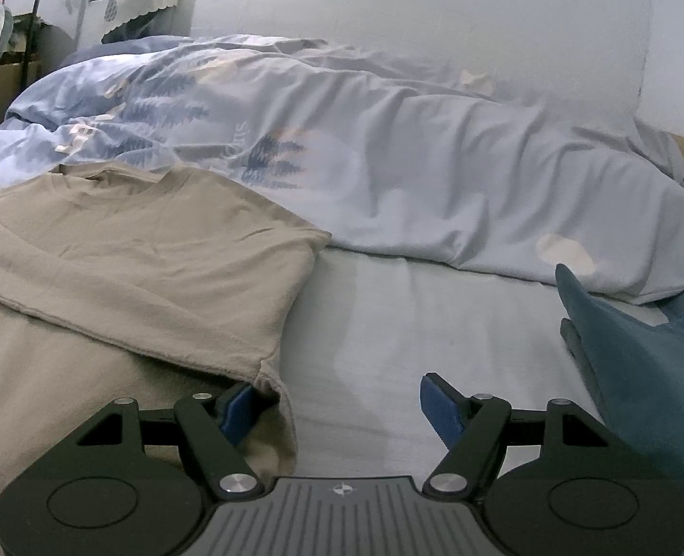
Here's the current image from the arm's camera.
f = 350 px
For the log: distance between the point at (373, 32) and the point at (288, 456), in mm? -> About 1102 millimeters, straight-line.
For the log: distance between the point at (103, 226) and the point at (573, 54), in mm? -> About 1313 millimeters, straight-line.
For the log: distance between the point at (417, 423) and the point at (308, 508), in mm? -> About 149 millimeters, straight-line.
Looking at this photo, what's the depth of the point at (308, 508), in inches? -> About 2 inches.
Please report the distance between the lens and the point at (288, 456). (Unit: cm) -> 13 centimeters from the camera.
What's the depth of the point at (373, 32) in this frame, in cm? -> About 88 centimeters from the camera.
